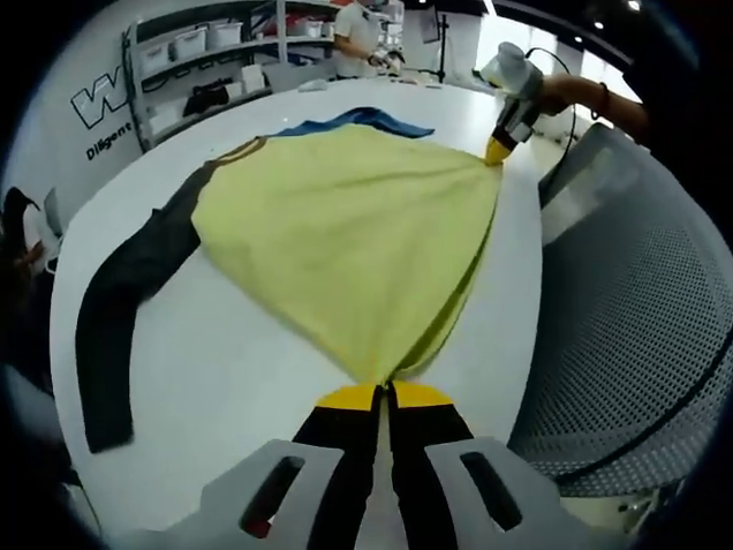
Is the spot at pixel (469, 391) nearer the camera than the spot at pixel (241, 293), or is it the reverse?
the spot at pixel (469, 391)

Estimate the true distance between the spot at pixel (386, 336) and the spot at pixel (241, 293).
112 millimetres

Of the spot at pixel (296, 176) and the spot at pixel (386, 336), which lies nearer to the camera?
the spot at pixel (386, 336)

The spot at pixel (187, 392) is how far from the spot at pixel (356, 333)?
125 millimetres

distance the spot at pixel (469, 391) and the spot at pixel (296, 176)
278 millimetres

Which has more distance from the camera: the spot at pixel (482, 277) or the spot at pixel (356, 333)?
the spot at pixel (482, 277)

